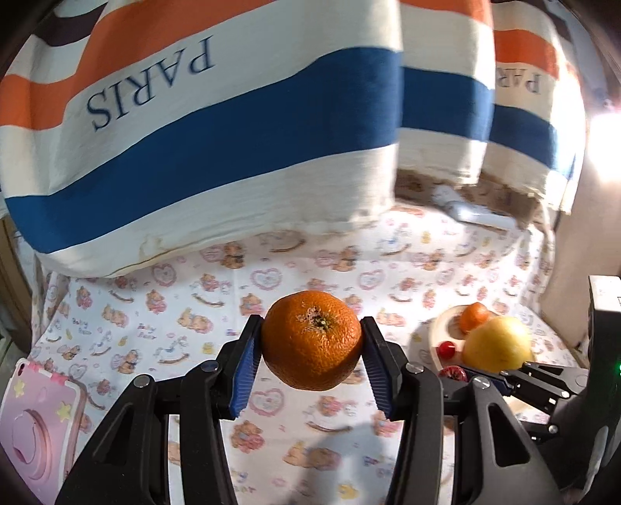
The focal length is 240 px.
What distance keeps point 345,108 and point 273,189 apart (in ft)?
0.248

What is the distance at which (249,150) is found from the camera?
0.504 feet

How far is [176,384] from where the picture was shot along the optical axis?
0.069 metres

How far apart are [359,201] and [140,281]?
0.280 metres

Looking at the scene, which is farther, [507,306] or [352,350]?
[507,306]

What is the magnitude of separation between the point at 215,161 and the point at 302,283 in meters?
0.177

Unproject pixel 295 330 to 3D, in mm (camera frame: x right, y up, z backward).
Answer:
(-5, -29, -94)

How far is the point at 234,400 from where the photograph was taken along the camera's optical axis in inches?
2.56

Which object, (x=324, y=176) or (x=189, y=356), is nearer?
(x=324, y=176)

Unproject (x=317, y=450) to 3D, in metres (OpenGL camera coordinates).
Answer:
(0.007, -0.169, -0.161)

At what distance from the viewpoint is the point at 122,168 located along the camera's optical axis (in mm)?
147

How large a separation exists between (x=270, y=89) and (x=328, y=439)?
286mm

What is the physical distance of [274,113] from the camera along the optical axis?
0.138m

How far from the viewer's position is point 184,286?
26.7 centimetres

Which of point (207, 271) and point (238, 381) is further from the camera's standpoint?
point (207, 271)

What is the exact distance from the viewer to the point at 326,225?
14.5 centimetres

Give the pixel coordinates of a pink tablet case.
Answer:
(34, 422)

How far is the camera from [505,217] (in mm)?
274

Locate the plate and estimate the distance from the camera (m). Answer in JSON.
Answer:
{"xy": [439, 330], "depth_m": 0.278}
